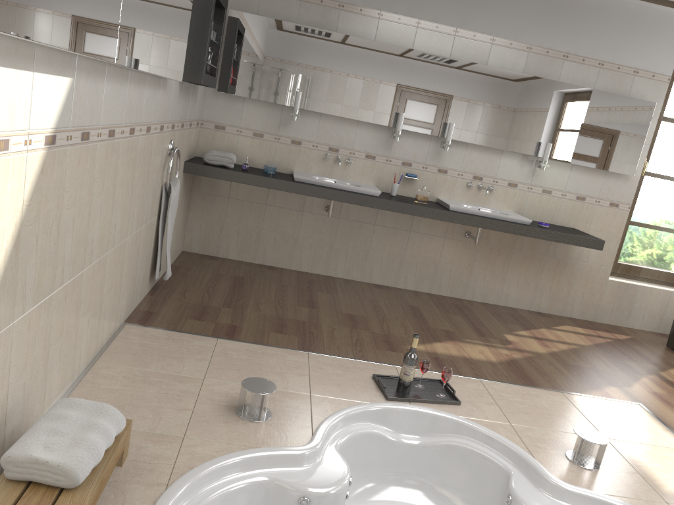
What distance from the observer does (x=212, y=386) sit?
2635mm

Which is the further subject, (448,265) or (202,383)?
(448,265)

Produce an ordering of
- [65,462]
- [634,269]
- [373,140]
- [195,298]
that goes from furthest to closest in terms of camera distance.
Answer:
[634,269], [373,140], [195,298], [65,462]

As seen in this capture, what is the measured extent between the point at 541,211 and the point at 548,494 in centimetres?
297

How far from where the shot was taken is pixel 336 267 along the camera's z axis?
490 cm

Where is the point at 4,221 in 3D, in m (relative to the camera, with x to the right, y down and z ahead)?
(-0.89, -0.08, 1.56)

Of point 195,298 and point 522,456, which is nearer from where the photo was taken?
point 522,456

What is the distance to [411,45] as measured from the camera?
4.53 m

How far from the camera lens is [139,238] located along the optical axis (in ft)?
10.3

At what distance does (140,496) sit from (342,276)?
3195 mm

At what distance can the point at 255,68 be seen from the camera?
4406 millimetres

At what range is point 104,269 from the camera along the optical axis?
102 inches

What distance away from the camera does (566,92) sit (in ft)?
15.1

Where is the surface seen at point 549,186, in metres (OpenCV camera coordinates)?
(1.77, -0.55, 4.86)

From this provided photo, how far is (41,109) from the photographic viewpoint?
1663 millimetres

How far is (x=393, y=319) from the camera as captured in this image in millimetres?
4118

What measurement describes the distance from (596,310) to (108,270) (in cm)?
419

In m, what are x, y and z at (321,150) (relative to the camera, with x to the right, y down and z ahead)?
(-0.12, -0.82, 4.67)

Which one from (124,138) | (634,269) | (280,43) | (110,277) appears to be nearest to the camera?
(124,138)

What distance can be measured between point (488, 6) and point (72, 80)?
3.59 m

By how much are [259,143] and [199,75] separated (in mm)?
1189

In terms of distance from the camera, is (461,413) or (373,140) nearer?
(461,413)

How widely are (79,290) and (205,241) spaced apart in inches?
98.2
